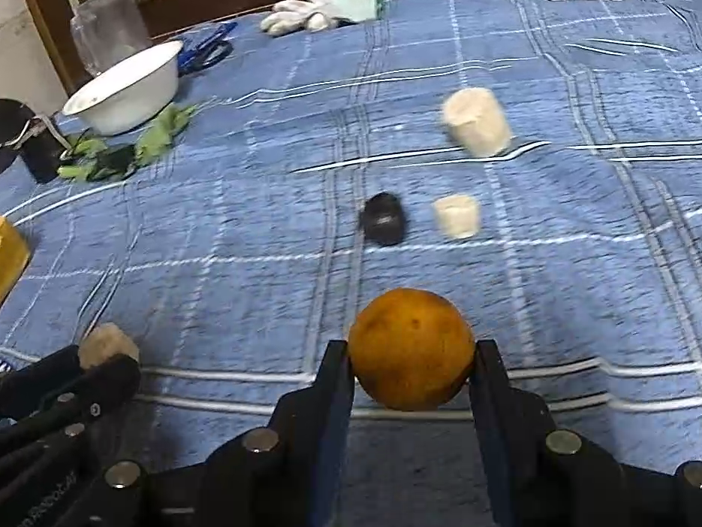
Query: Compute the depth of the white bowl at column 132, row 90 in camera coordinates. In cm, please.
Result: 37.2
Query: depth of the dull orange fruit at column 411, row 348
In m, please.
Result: 0.105
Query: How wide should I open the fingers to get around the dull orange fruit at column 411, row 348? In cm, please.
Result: 3.0
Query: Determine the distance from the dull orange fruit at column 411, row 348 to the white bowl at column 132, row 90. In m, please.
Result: 0.412
